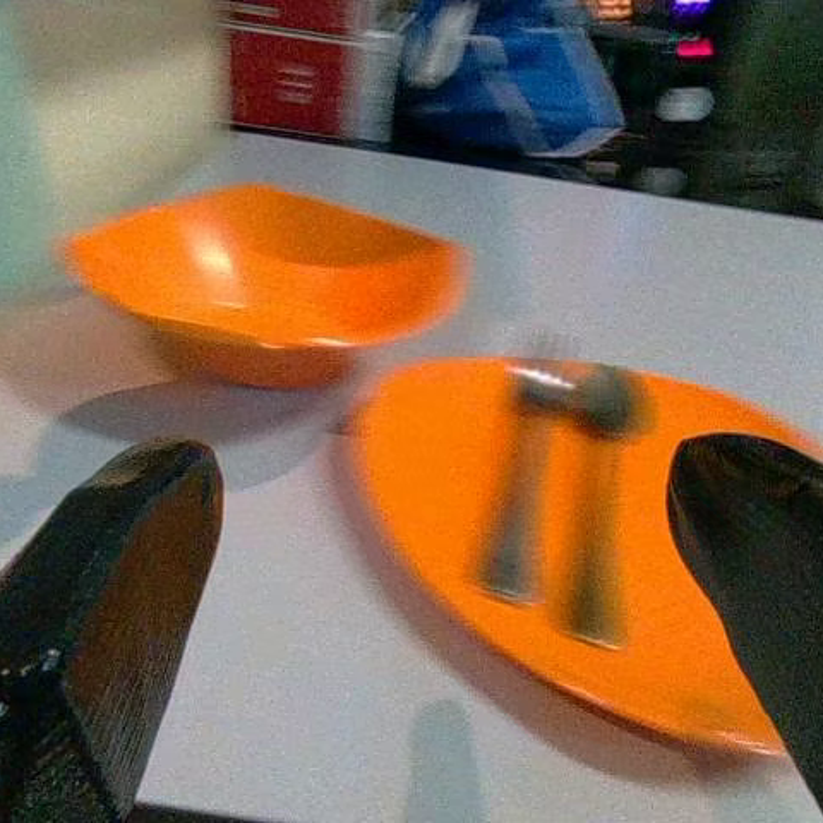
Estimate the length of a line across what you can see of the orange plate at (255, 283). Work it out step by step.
Actual size ≈ 17.5 cm
Edge pixels: (81, 234), (417, 330)
Size in pixels = sqrt((417 - 81)^2 + (330 - 234)^2) = 349 px
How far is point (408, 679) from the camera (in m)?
0.220
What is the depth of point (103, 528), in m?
0.071
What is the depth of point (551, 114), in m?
0.839
